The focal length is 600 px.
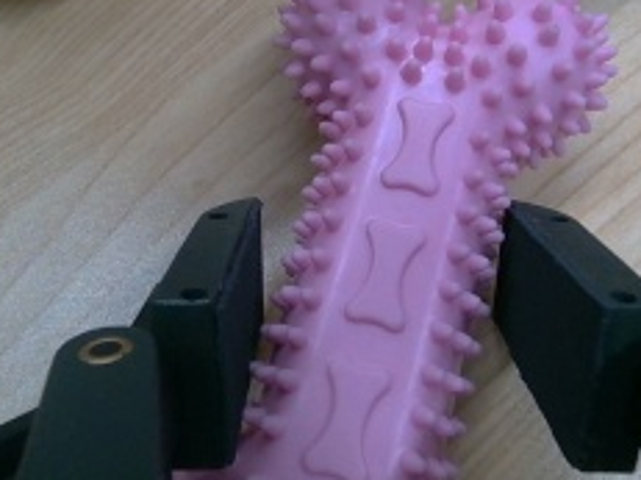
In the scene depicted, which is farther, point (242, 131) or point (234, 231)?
point (242, 131)

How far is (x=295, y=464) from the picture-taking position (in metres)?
0.07

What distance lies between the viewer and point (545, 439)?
106mm

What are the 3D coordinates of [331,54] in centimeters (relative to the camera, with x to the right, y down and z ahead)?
(0.2, -2.8, 9.1)

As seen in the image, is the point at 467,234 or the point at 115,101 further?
the point at 115,101

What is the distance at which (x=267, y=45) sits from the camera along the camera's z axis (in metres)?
0.13

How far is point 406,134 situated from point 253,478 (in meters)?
0.05

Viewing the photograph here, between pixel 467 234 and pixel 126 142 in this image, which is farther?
pixel 126 142

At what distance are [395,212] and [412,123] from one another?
0.045ft

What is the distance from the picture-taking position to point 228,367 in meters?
0.07

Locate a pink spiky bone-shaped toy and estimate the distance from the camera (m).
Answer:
(403,226), 0.080 m

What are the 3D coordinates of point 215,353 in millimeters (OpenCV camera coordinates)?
(-12, 13, 69)

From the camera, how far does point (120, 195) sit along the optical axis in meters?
0.12

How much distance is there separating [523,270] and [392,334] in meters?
0.02

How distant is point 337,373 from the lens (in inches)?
2.89

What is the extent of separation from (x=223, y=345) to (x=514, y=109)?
0.05 m

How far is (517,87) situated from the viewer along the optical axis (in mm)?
85

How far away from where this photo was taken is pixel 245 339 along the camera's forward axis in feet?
0.27
